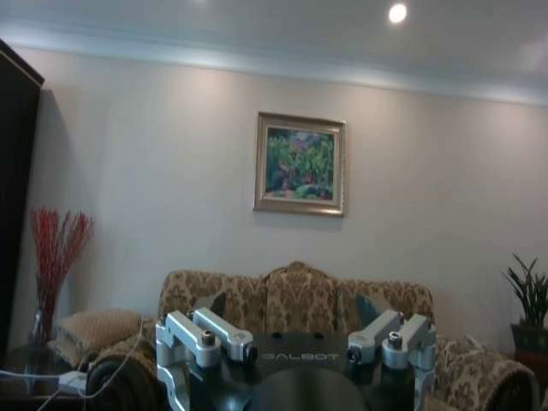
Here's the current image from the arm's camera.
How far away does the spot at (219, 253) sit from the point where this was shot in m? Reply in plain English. About 2.27 metres.
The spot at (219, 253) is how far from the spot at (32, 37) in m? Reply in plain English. Looks like 2.10 metres.
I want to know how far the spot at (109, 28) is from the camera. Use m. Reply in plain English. Approximately 2.40 metres.
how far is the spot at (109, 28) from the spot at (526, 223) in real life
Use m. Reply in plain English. It comes to 3.98 metres.
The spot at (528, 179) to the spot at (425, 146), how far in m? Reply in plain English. Straight line: 1.03 metres.
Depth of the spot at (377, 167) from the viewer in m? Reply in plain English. The depth is 2.51 metres.
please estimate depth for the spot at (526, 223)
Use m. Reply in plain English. Roughly 2.57 metres from the viewpoint.
